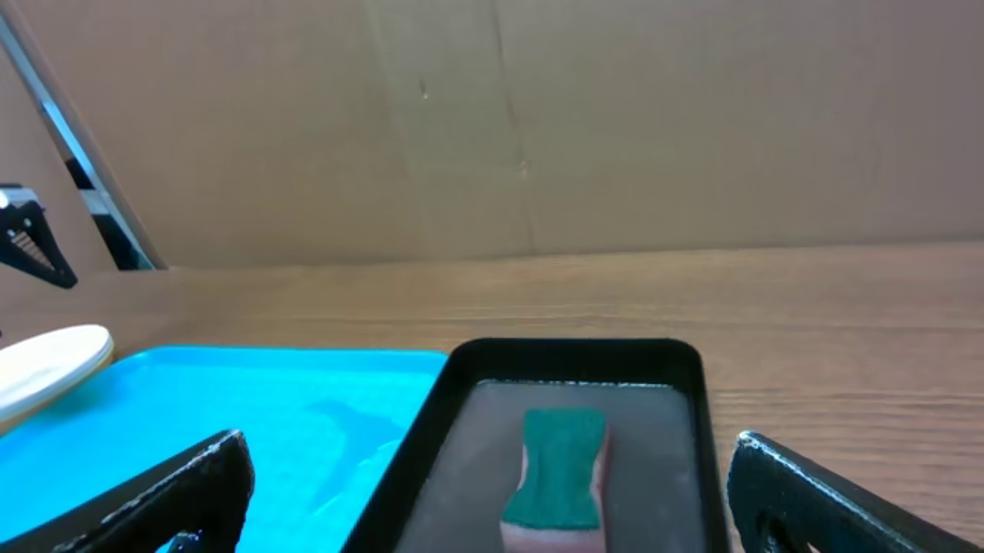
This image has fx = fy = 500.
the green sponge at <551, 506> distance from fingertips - 194 millimeters
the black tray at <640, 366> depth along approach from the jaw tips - 241 millimeters
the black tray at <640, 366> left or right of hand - right
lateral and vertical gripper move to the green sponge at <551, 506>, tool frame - 33 millimeters to the right; 150 millimeters down
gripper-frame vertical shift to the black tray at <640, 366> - 147 millimeters down
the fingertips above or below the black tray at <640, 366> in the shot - below
